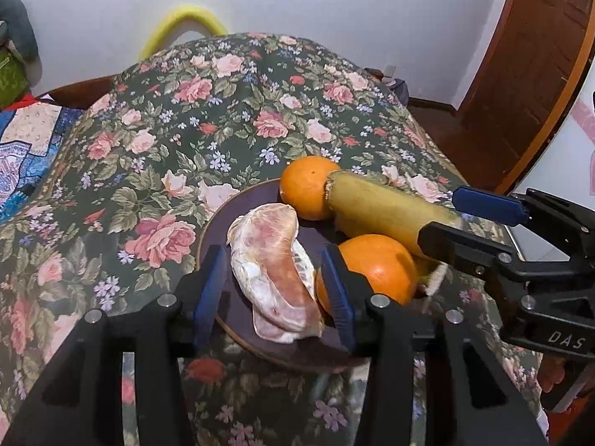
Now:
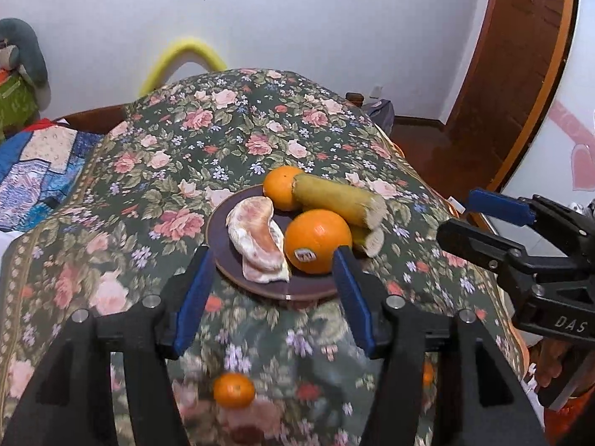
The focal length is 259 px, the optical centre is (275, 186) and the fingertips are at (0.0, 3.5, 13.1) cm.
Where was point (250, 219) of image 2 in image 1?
[264, 243]
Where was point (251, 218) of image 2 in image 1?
[266, 241]
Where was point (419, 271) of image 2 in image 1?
[471, 301]
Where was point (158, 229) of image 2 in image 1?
[130, 247]
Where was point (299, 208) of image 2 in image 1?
[330, 217]
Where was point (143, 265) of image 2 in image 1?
[109, 306]
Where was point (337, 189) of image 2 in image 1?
[400, 202]
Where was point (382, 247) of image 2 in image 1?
[442, 280]
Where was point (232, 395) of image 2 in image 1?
out of view
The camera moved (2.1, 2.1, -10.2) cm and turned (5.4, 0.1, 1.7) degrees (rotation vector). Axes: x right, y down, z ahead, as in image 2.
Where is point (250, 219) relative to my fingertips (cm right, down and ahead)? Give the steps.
Match in image 1: (264, 243)
Lens distortion: small
Without the rotation = (264, 243) rotated by (-5.4, -0.1, -1.7) degrees = (265, 270)
Parallax in y = 270 - 219 = 51 px
Pixels from centre = 270 - 186 = 84 px
Depth = (focal length * move down - pixels from centre * move ahead) / parallax = (259 * 2.1 - 84 * (-10.2)) / 51 = (543.9 - (-856.8)) / 51 = 1400.7 / 51 = 27.5 cm
Right of the camera = (x - centre x) * depth / focal length = (250 - 275) * 27.5 / 259 = -2.7 cm
Down from the camera = (y - centre y) * depth / focal length = (219 - 186) * 27.5 / 259 = 3.5 cm
From the fingertips = (right, down, depth) - fingertips = (-2.7, 3.5, 27.5) - (0.0, 3.5, 13.1) = (-2.7, 0.0, 14.4) cm
Would closing now pinch that exact spot? no
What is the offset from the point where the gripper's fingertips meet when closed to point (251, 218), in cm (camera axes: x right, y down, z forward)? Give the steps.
Match in image 1: (266, 241)
Lens distortion: small
Without the rotation = (266, 241) rotated by (-5.4, -0.1, -1.7) degrees = (267, 267)
Parallax in y = 267 - 218 = 49 px
Pixels from centre = 267 - 186 = 81 px
Depth = (focal length * move down - pixels from centre * move ahead) / parallax = (259 * 2.1 - 81 * (-10.2)) / 49 = (543.9 - (-826.2)) / 49 = 1370.1 / 49 = 28.0 cm
Right of the camera = (x - centre x) * depth / focal length = (251 - 275) * 28.0 / 259 = -2.6 cm
Down from the camera = (y - centre y) * depth / focal length = (218 - 186) * 28.0 / 259 = 3.5 cm
From the fingertips = (right, down, depth) - fingertips = (-2.6, 3.5, 28.0) - (0.0, 3.5, 13.1) = (-2.6, 0.0, 14.9) cm
Would closing now pinch that exact spot? no
